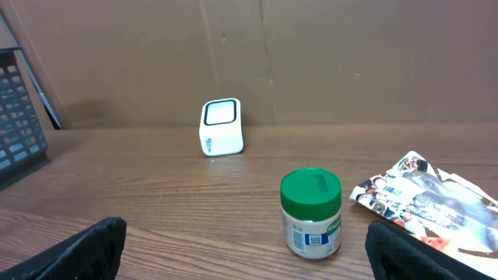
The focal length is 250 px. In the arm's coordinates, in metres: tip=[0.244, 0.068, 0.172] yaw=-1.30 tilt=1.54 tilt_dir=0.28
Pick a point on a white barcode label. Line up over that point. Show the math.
White barcode label: pixel (298, 236)
Where the gripper would land: below the picture
Error right in the picture ≈ 0.034 m
Error up in the picture ≈ 0.129 m
Picture right, in the arm's axes = (cos(yaw), sin(yaw)) = (cos(-1.30), sin(-1.30)) = (0.267, -0.964)
Picture up, in the arm's axes = (-sin(yaw), cos(yaw)) = (0.964, 0.267)
Move = error right × picture right + error up × picture up = 0.034 × (0.267, -0.964) + 0.129 × (0.964, 0.267) = (0.133, 0.002) m
New position = tip + move = (0.244, 0.068) + (0.133, 0.002) = (0.377, 0.070) m
Distance to move = √(0.133² + 0.002²) = 0.133 m
Lined up before moving (within 0.02 m)? 0.133 ≥ 0.02, so no
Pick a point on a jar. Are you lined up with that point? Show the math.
Jar: pixel (310, 185)
Where the gripper would land: below the picture
Error right in the picture ≈ 0.053 m
Error up in the picture ≈ 0.156 m
Picture right, in the arm's axes = (cos(yaw), sin(yaw)) = (cos(-1.30), sin(-1.30)) = (0.267, -0.964)
Picture up, in the arm's axes = (-sin(yaw), cos(yaw)) = (0.964, 0.267)
Move = error right × picture right + error up × picture up = 0.053 × (0.267, -0.964) + 0.156 × (0.964, 0.267) = (0.165, -0.009) m
New position = tip + move = (0.244, 0.068) + (0.165, -0.009) = (0.409, 0.059) m
Distance to move = √(0.165² + (-0.009)²) = 0.165 m
Lined up (within 0.02 m)? 0.165 ≥ 0.02, so no
